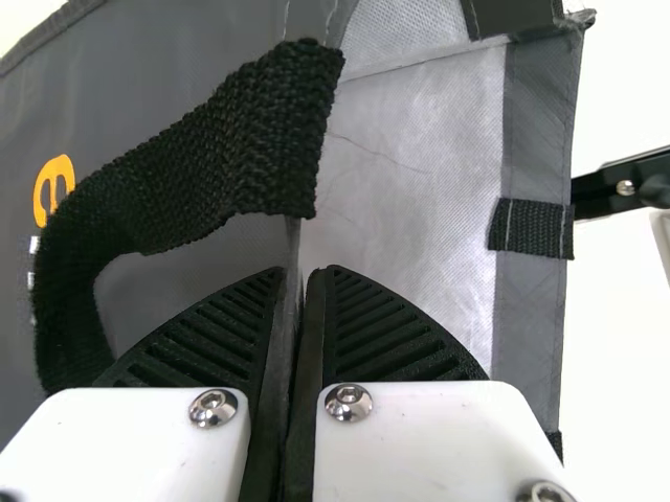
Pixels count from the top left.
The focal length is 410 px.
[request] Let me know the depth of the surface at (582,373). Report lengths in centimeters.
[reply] 40.9
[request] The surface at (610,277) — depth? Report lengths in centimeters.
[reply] 39.7
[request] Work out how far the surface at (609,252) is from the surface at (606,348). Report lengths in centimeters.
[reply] 9.4
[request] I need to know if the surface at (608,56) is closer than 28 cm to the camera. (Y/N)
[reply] N
